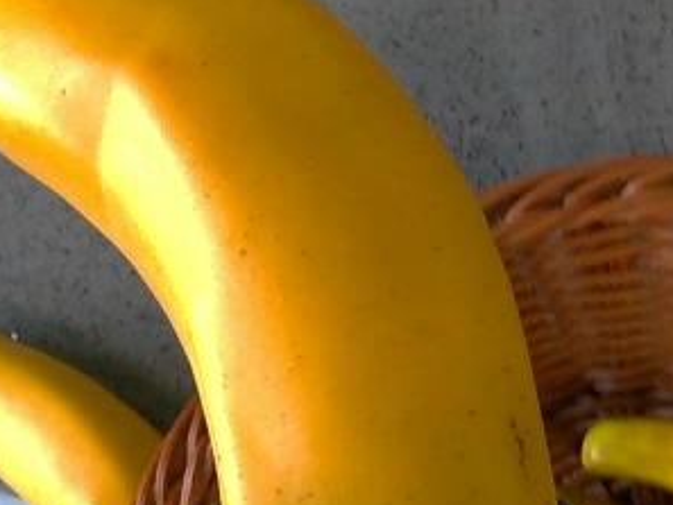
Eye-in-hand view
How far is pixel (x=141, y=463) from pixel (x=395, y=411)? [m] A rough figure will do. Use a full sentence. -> The Euclidean distance from pixel (x=141, y=463) to pixel (x=395, y=411) measures 0.18 m.
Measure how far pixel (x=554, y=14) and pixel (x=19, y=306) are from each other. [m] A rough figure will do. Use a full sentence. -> The actual distance between pixel (x=554, y=14) and pixel (x=19, y=306) is close to 0.21 m.
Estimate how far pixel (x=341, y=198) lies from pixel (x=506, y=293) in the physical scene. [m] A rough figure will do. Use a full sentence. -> The distance from pixel (x=506, y=293) to pixel (x=341, y=198) is 0.02 m.
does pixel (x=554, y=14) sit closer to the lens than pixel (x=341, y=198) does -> No
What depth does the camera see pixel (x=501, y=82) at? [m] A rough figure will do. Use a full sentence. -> In camera coordinates, pixel (x=501, y=82) has a depth of 0.30 m.
